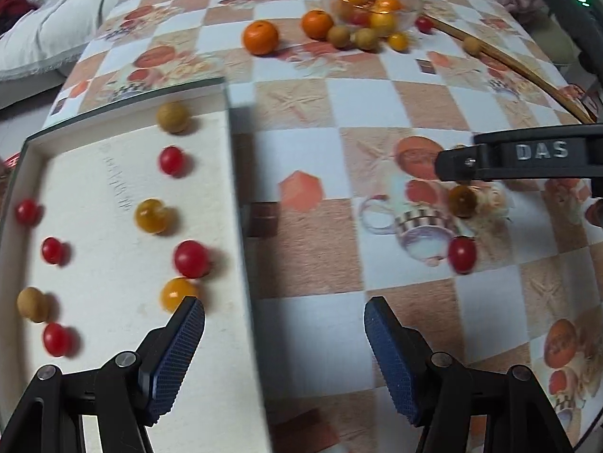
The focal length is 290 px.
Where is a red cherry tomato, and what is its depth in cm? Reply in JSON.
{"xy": [190, 256], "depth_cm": 15.9}
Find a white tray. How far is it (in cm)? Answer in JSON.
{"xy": [89, 168], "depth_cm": 20.9}
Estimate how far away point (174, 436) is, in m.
0.133
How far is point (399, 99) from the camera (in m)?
0.236
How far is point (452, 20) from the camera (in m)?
0.313
